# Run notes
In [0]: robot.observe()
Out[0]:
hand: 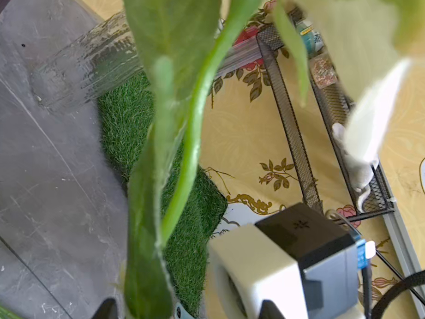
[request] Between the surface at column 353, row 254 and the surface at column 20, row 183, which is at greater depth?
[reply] surface at column 20, row 183
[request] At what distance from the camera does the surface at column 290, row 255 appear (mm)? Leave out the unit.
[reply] 102
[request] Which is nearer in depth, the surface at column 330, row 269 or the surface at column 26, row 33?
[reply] surface at column 330, row 269
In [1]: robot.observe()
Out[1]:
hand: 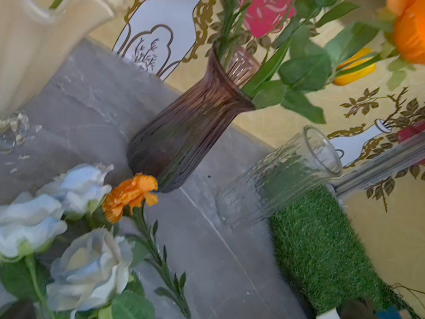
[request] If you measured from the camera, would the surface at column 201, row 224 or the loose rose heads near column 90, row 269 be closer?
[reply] loose rose heads near column 90, row 269
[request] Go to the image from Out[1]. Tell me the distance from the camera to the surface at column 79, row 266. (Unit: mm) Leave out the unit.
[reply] 264
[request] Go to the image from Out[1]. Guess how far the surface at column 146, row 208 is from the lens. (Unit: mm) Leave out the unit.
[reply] 447
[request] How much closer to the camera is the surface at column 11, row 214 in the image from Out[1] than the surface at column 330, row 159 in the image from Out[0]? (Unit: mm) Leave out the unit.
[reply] 454
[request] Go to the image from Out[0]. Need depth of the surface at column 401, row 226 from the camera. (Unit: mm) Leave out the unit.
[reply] 626
